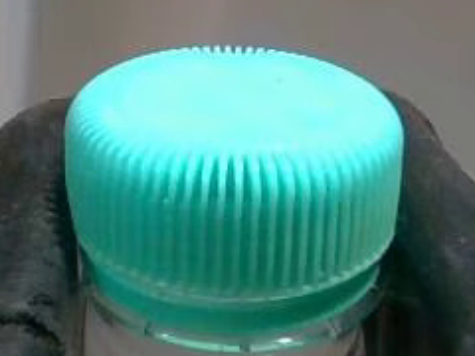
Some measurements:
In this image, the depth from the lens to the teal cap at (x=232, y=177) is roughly 6.1 cm.
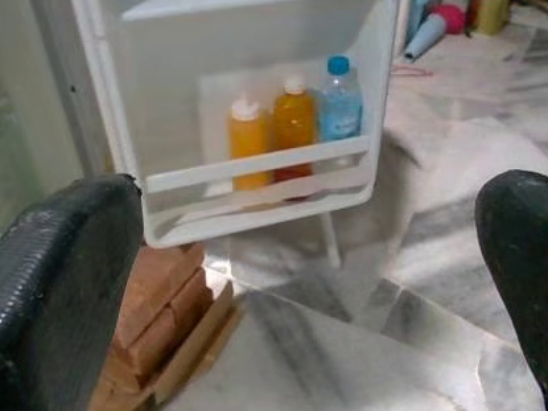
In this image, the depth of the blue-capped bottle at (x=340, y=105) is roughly 73.2 cm.
